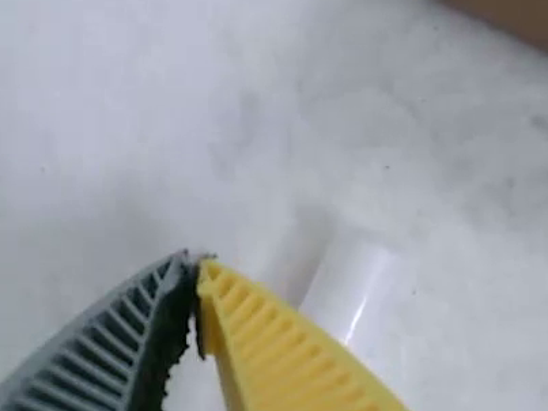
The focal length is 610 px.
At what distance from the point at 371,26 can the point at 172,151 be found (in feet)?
0.227

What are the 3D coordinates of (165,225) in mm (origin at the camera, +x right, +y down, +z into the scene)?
(-31, 6, 176)

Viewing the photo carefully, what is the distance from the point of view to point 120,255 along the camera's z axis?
176 millimetres

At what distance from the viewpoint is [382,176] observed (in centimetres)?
17.3

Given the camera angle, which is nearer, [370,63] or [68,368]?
[68,368]

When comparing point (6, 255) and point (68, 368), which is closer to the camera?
point (68, 368)

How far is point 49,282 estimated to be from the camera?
0.181m

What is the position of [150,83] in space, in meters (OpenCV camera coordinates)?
(-0.038, -0.038, 0.187)

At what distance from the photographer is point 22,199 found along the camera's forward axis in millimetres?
186

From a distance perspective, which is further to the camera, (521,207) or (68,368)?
(521,207)

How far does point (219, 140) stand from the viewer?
177 mm

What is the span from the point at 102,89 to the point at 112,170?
0.027m

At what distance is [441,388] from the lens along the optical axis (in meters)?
0.158

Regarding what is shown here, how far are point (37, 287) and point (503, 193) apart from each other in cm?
13.5

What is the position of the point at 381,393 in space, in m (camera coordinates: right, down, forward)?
(0.016, 0.029, 0.097)

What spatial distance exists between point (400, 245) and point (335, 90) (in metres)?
0.048

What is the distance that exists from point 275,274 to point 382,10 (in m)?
0.082

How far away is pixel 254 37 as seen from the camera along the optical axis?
0.183 metres

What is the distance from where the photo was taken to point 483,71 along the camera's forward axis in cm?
17.3

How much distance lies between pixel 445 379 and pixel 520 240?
41 mm

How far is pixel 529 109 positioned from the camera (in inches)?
6.65
